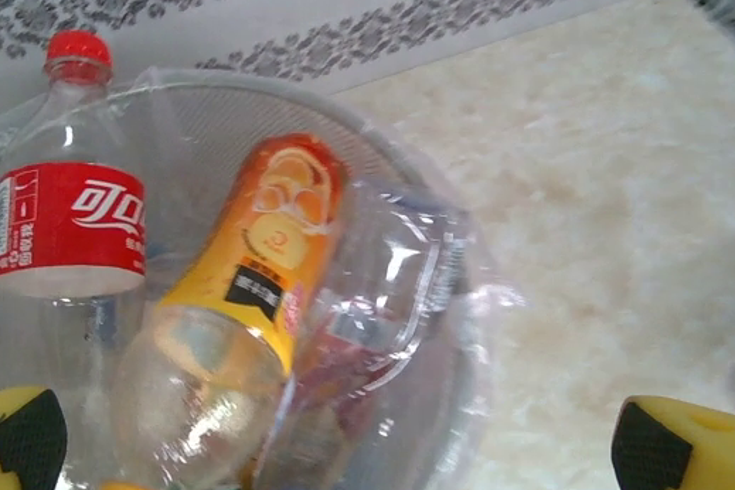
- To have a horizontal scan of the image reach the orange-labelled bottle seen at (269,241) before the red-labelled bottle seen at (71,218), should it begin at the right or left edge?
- Right
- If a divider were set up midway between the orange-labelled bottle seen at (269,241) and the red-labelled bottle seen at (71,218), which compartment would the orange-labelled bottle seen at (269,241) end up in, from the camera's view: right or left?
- Right
